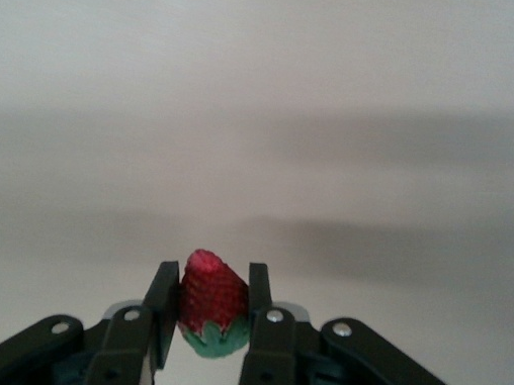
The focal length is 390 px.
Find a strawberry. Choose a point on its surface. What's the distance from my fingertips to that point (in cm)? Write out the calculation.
Where the fingertips would meet: at (215, 286), depth ≈ 16.4 cm
Strawberry: at (212, 319), depth ≈ 14.1 cm
Ahead = object depth - fingertip depth = 14.1 - 16.4 = -2.3 cm
Right of the fingertips ≈ 0.1 cm
Down from the fingertips ≈ 0.4 cm
Total distance = √(ahead² + right² + down²) = √((-2.3)² + 0.1² + 0.4²) = 2.3 cm
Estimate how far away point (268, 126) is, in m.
0.242
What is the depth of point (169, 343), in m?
0.137
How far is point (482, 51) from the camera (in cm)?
21.7
